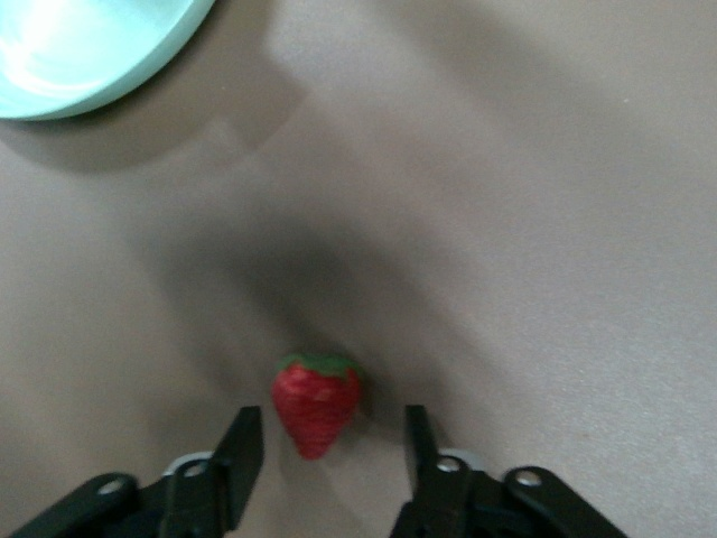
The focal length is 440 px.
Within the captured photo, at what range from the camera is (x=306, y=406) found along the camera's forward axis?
154mm

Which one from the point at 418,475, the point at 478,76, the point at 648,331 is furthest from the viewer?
the point at 478,76

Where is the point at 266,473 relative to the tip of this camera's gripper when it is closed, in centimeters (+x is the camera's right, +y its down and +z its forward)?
(-2.7, 2.0, 0.7)

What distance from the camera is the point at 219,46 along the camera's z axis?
0.205 meters

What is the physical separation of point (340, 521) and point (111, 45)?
0.254 meters

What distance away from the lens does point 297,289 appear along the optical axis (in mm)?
179

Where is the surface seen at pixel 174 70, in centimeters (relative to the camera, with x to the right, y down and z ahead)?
(-9.1, -9.8, 20.9)

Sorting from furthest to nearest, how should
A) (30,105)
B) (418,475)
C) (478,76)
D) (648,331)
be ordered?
1. (30,105)
2. (478,76)
3. (648,331)
4. (418,475)

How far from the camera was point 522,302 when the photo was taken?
0.157m

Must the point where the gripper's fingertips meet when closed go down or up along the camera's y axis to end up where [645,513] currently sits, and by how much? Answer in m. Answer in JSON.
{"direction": "down", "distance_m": 0.019}

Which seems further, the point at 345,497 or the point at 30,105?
the point at 30,105

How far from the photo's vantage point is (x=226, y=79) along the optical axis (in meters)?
0.201

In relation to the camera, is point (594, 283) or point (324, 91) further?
point (324, 91)

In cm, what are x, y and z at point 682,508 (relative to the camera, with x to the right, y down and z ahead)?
(10.3, 7.6, 13.8)

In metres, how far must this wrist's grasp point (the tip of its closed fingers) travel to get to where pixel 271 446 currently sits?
0.027

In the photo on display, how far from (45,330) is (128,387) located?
57mm

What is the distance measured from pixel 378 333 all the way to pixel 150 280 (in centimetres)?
10.7

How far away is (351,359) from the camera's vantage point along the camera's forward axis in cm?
17.0

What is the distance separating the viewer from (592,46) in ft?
0.538

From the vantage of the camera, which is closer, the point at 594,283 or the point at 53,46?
the point at 594,283

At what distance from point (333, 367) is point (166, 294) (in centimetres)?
8.6

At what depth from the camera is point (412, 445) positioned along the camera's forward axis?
0.133 m

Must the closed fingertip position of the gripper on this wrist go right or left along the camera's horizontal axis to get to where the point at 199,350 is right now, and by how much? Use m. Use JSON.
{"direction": "left", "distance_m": 0.058}

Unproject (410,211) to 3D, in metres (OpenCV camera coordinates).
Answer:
(0.019, -0.023, 0.172)

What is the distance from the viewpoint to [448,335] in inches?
6.36

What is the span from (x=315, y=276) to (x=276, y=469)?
0.254ft

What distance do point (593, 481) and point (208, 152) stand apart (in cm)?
20.0
